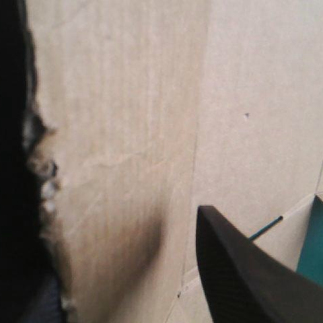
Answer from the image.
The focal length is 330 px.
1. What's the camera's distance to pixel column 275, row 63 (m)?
Roughly 0.166 m from the viewpoint.
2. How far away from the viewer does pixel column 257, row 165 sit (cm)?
I'd say 19.1 cm.
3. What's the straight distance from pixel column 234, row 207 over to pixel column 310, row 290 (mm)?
Straight line: 119 mm.
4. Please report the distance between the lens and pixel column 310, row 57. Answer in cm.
19.1 cm.
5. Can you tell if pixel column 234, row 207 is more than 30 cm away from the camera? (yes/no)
No.
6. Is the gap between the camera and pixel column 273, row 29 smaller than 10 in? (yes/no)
Yes.
